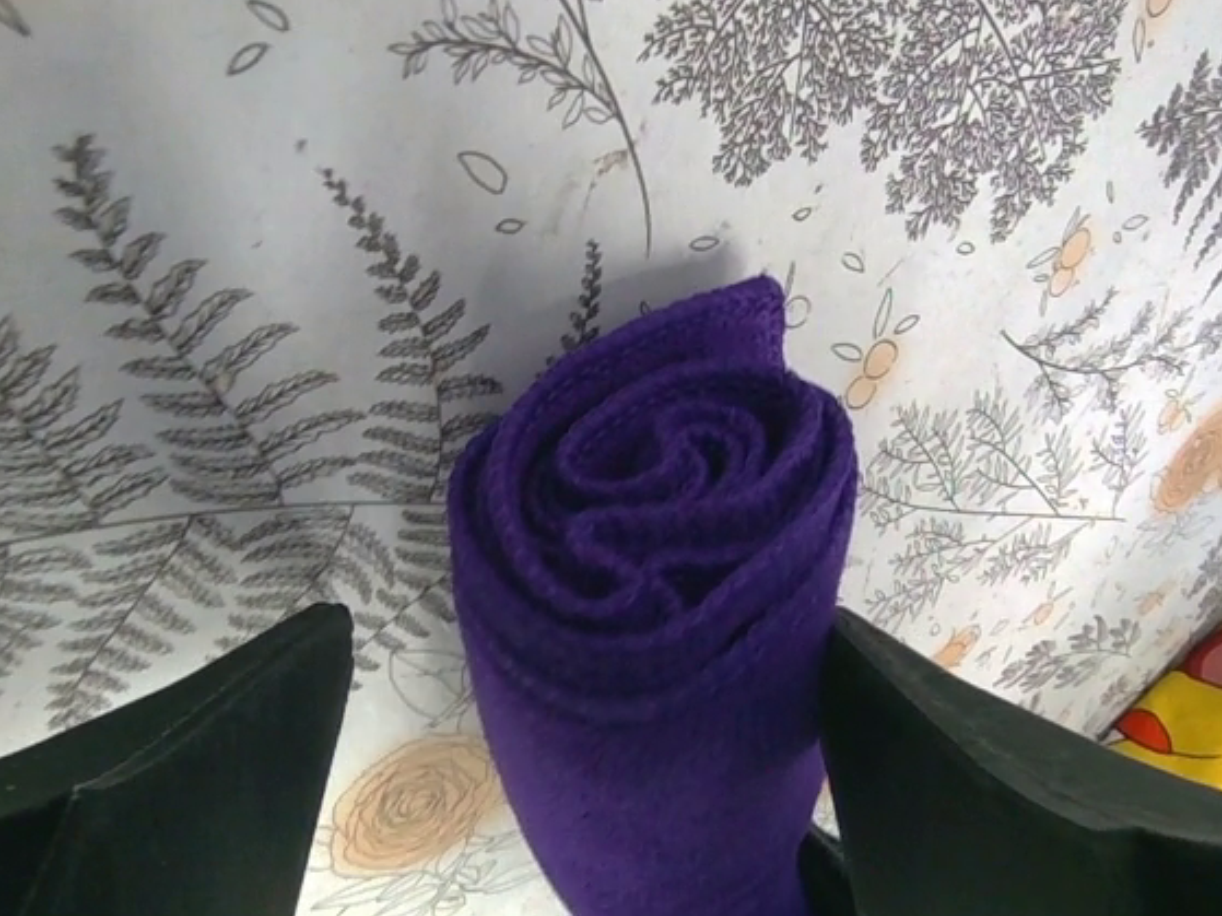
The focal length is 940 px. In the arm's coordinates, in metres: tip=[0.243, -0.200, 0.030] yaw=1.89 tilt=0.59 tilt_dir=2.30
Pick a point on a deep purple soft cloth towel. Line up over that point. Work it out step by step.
Deep purple soft cloth towel: pixel (650, 492)
Where the gripper would land: (577, 626)
Offset right in the image ≈ 0.006 m
Offset up in the image ≈ 0.028 m
Image right, in the arm's axes = (cos(yaw), sin(yaw)) = (cos(1.89), sin(1.89)) = (-0.314, 0.949)
Image up, in the arm's axes = (-sin(yaw), cos(yaw)) = (-0.949, -0.314)
Move = offset right · image right + offset up · image up = 0.006 · (-0.314, 0.949) + 0.028 · (-0.949, -0.314) = (-0.028, -0.003) m
Goal = tip + move = (0.243, -0.200) + (-0.028, -0.003) = (0.215, -0.203) m
Distance to move = √((-0.028)² + (-0.003)²) = 0.028 m
Lined up before the move (within 0.02 m)? 0.028 ≥ 0.02, so no
